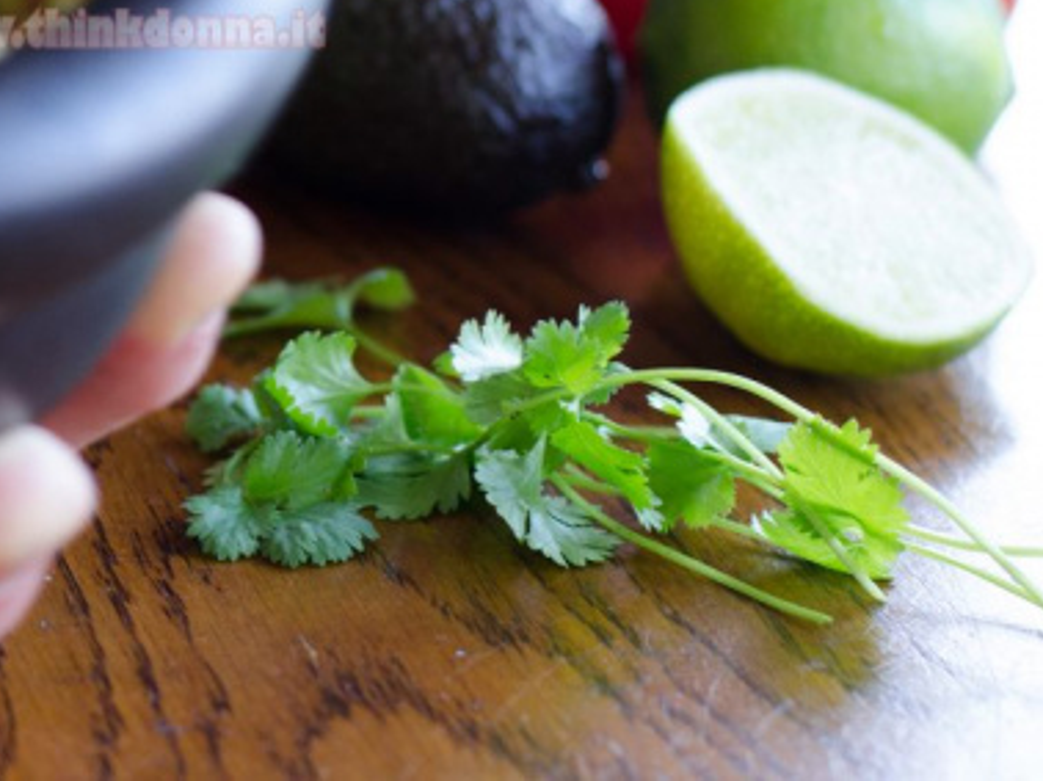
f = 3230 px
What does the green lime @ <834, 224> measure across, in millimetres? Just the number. 60
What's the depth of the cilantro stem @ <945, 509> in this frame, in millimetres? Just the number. 450
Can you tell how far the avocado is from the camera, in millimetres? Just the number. 518
